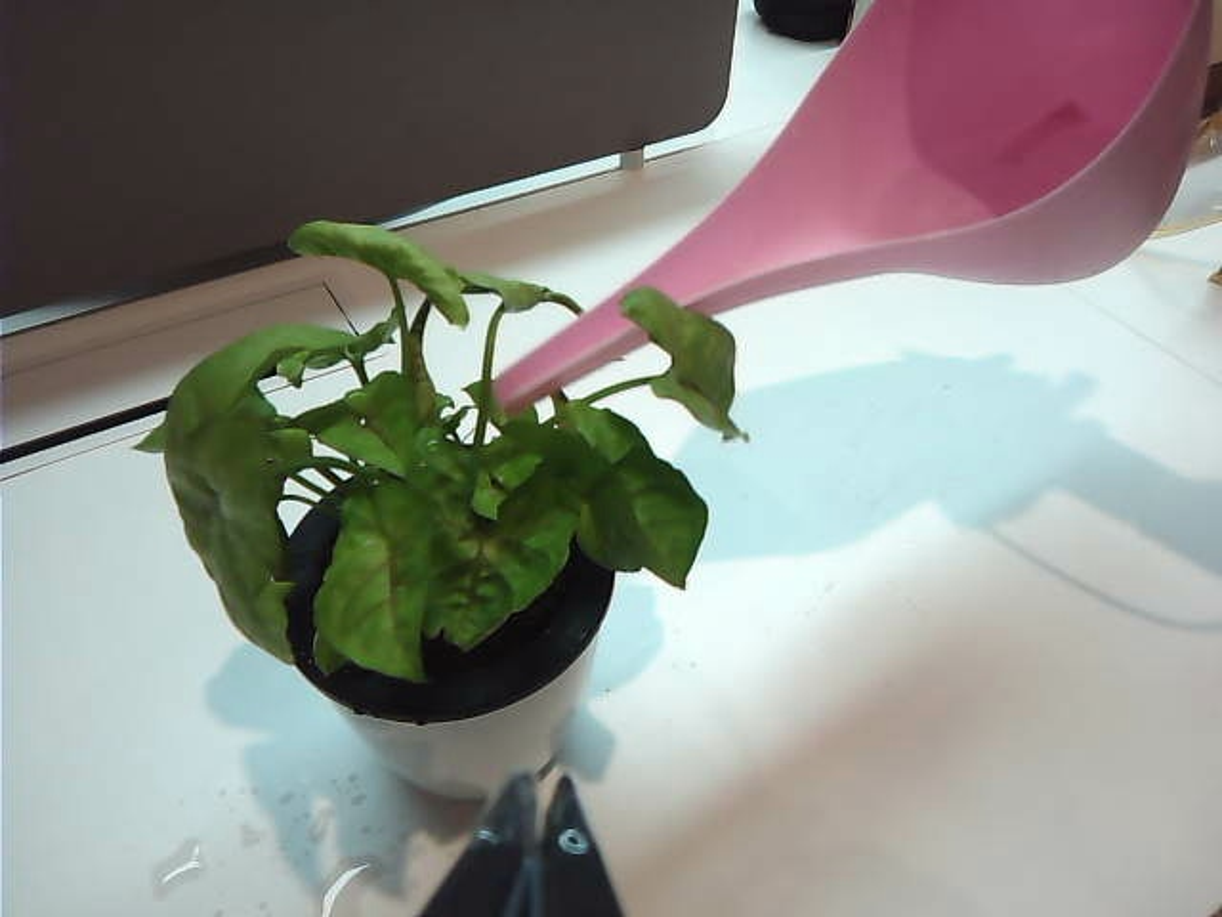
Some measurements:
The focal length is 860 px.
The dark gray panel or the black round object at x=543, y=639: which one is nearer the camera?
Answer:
The black round object.
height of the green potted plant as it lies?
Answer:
Approximately 27.5 cm.
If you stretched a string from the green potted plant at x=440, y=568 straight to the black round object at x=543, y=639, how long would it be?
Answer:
Approximately 7.5 cm.
